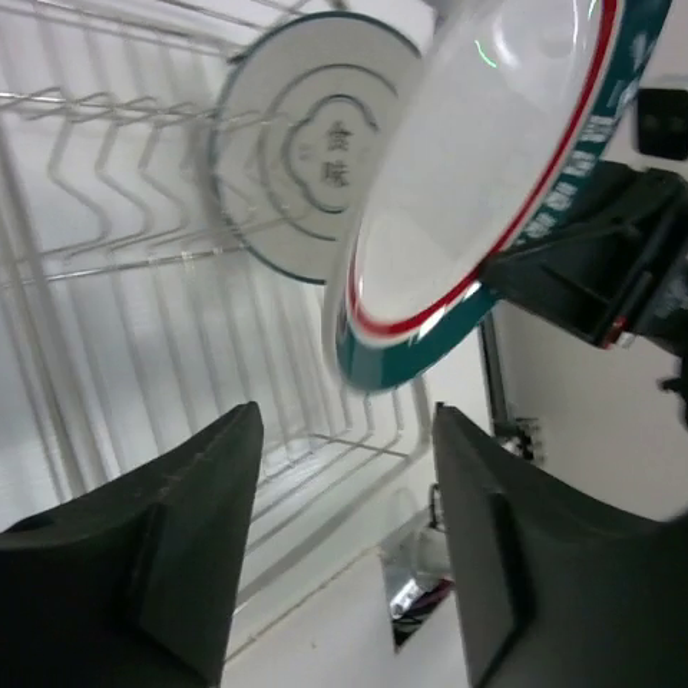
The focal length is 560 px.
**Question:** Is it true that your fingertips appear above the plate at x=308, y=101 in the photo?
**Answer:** No.

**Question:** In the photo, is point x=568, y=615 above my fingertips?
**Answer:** No.

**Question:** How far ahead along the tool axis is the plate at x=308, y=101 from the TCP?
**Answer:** Around 33.5 cm to go.

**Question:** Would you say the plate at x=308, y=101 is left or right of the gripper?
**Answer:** That's left.

